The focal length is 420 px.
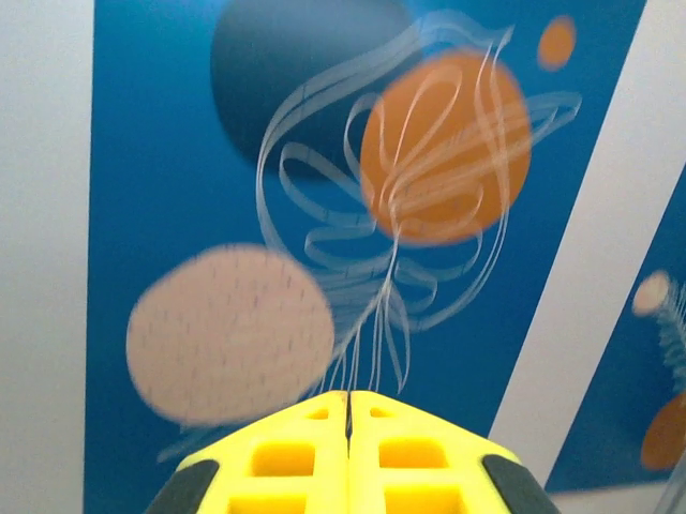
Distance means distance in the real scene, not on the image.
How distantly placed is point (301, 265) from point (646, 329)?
0.442 metres

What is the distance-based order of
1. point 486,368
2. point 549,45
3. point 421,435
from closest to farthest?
point 421,435, point 549,45, point 486,368

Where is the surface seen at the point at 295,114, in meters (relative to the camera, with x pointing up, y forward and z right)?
(0.104, 0.308, -0.035)

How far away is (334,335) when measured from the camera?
38.3 centimetres

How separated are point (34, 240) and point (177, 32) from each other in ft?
0.559

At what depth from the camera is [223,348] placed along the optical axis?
0.355m

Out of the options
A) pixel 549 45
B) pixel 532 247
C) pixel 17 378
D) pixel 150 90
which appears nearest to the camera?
pixel 150 90

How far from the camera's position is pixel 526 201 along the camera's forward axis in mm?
394

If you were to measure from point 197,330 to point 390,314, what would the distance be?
17.0 cm

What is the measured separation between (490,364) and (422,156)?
0.796 ft

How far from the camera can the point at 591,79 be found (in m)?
0.369

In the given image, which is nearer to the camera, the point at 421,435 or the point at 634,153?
the point at 421,435

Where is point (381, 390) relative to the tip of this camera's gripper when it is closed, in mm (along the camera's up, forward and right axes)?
(-99, 328, 36)

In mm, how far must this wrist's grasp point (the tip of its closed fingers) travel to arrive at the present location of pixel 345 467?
32

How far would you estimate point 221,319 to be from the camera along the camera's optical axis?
0.346 meters

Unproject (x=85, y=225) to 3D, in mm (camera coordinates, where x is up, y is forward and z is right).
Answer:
(22, 292, -181)

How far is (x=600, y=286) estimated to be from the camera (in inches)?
18.13

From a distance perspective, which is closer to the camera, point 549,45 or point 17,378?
point 17,378

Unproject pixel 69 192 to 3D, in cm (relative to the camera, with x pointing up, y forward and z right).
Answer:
(4.3, 28.3, -18.6)

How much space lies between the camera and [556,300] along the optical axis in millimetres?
448

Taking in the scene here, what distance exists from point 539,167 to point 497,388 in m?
0.244

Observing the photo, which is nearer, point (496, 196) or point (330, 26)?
point (330, 26)

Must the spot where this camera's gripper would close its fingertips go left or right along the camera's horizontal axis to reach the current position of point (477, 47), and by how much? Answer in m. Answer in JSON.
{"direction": "right", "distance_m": 0.104}

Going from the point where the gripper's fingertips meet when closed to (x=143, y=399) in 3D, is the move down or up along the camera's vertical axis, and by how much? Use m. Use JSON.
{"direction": "down", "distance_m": 0.085}

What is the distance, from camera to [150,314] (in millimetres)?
327

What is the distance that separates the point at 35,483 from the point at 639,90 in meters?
0.634

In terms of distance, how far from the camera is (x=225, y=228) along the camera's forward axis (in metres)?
0.322
